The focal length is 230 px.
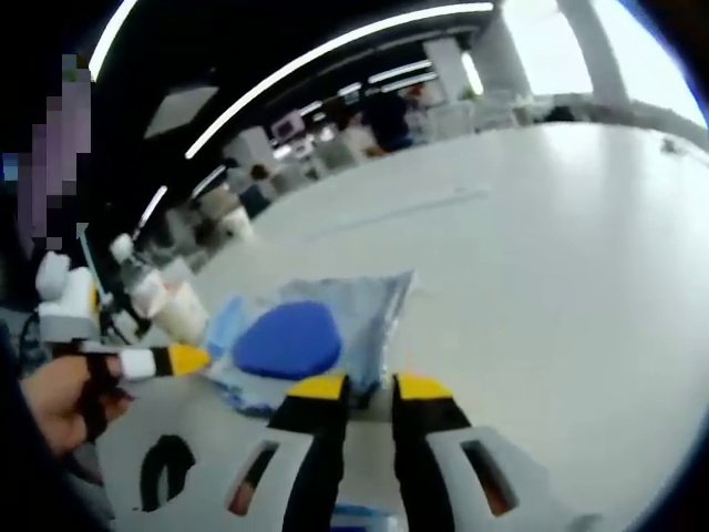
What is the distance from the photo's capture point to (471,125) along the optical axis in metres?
1.570

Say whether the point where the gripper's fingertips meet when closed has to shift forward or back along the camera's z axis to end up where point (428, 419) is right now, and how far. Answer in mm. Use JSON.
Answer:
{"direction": "back", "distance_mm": 59}

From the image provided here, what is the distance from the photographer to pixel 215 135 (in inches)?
126.52

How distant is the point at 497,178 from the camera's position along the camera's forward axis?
29.3 cm

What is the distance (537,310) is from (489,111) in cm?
306.4

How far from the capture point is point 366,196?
1.467 feet

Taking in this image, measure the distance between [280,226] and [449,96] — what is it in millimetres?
4856

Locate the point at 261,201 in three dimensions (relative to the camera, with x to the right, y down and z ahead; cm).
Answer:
(-146.3, -98.1, 299.7)

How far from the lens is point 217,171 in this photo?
11.533 ft

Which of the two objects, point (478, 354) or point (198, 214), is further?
point (198, 214)

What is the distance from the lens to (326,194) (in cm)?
62.5

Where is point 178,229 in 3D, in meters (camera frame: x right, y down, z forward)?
(-3.474, -0.759, 3.321)

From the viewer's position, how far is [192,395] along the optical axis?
0.170m

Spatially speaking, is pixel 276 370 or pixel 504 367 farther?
pixel 276 370

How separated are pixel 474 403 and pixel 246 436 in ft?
0.489

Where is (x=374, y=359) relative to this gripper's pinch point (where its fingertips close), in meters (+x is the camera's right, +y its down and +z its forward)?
(-0.006, -0.003, 0.005)

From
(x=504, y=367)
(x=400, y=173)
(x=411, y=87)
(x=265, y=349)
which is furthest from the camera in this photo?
(x=411, y=87)

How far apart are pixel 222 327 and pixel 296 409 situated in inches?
7.38

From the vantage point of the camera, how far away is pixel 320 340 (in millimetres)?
158

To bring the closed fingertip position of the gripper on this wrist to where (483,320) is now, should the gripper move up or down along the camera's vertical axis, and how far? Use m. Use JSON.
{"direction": "up", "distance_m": 0.024}

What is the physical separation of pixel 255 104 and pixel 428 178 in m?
4.616

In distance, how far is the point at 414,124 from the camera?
2214 millimetres

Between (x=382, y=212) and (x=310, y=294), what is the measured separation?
0.606 ft

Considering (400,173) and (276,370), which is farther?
(400,173)

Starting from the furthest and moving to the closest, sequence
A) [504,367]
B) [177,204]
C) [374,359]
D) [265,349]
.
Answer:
[177,204]
[265,349]
[374,359]
[504,367]

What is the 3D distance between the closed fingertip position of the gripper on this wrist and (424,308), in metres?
0.055

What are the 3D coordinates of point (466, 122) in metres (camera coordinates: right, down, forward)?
(0.838, -1.230, 1.542)
